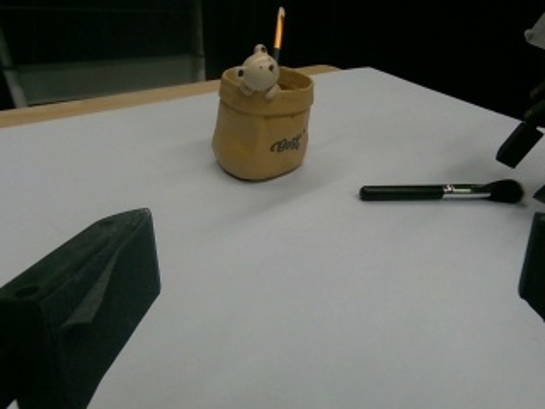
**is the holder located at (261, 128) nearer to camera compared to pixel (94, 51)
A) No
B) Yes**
B)

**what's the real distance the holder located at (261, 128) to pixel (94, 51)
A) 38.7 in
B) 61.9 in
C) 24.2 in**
B)

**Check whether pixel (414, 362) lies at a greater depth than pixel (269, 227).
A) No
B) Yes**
A)

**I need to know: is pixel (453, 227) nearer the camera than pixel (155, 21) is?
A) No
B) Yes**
B)

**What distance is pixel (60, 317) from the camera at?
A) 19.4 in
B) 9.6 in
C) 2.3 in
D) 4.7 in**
C)

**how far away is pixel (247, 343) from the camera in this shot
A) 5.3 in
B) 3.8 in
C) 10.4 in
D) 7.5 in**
D)

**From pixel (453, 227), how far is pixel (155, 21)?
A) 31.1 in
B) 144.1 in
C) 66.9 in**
C)

